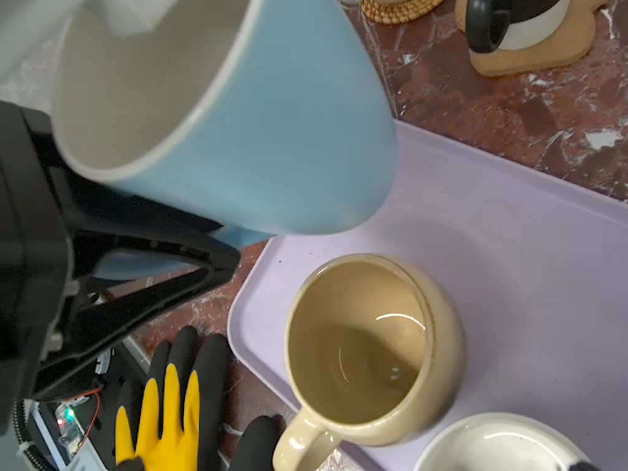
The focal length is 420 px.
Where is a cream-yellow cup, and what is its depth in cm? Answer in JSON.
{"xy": [374, 329], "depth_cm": 29.0}
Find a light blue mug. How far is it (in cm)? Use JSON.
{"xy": [229, 116], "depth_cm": 9.6}
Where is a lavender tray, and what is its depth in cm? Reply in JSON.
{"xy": [617, 311], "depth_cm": 25.3}
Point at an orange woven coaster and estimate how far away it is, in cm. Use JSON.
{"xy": [411, 10], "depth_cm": 38.8}
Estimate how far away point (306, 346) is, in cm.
24.5
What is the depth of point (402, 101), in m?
0.368
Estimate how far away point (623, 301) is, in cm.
25.4
